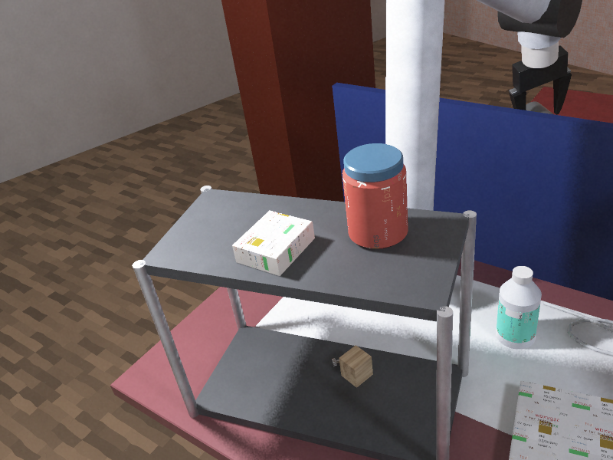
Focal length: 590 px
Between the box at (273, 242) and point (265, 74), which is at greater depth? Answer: point (265, 74)
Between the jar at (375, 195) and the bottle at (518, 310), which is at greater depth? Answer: bottle
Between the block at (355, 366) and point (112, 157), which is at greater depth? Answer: point (112, 157)
